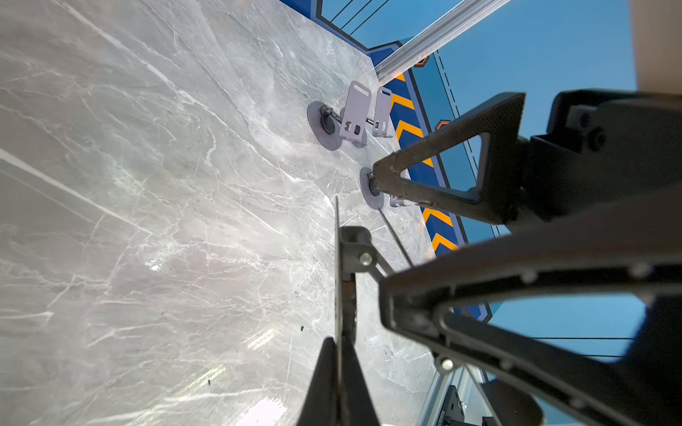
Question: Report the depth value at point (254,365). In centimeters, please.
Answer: Roughly 23.7 centimeters.

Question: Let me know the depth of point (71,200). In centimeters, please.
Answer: It's roughly 16.9 centimeters from the lens.

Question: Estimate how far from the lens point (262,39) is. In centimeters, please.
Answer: 36.1 centimeters from the camera.

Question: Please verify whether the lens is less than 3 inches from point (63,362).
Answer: No.

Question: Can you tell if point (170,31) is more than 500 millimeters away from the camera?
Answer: No.

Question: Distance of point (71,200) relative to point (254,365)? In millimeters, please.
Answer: Around 187 millimeters, point to point.

